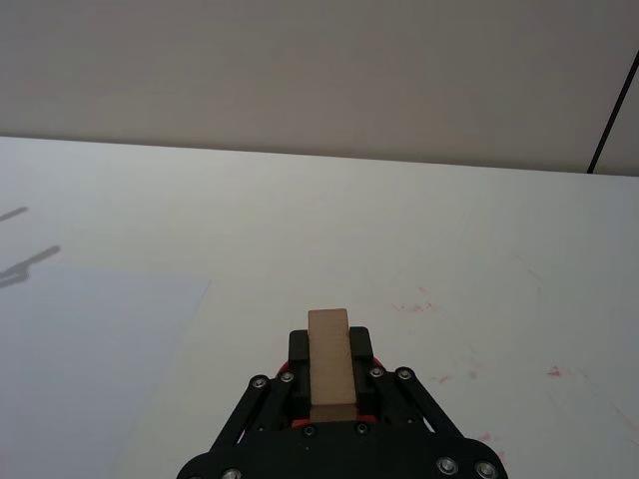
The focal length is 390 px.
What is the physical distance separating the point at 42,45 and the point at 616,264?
0.560m

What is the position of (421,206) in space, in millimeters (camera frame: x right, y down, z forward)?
(85, -29, 332)

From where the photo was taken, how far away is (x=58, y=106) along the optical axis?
44.9 cm

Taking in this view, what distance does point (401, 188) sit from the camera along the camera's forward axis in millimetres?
353

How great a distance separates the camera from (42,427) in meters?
0.204

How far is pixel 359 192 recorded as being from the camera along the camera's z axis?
1.156ft

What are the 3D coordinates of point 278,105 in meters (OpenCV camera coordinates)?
(-0.043, -0.134, 0.389)

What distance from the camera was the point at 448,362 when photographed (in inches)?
8.60

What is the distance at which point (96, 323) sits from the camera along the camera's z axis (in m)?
0.255

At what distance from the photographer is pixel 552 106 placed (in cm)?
33.5

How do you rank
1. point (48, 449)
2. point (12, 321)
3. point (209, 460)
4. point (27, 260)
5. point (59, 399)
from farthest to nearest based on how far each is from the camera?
point (27, 260) → point (12, 321) → point (59, 399) → point (48, 449) → point (209, 460)

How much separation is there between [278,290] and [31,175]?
1.071 feet

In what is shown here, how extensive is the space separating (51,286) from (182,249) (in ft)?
0.312

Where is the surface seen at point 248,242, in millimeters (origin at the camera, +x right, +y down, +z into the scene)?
(-58, 2, 308)

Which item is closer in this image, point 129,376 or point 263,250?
point 129,376

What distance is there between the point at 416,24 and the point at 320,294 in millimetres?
234

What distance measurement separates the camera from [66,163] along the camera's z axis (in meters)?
0.426

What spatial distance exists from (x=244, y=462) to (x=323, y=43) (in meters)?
0.336

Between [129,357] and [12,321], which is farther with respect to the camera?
[12,321]

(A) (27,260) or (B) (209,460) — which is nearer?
(B) (209,460)

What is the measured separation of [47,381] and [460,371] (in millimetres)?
235

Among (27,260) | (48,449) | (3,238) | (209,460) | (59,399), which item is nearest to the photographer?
(209,460)

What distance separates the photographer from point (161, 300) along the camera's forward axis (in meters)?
0.268
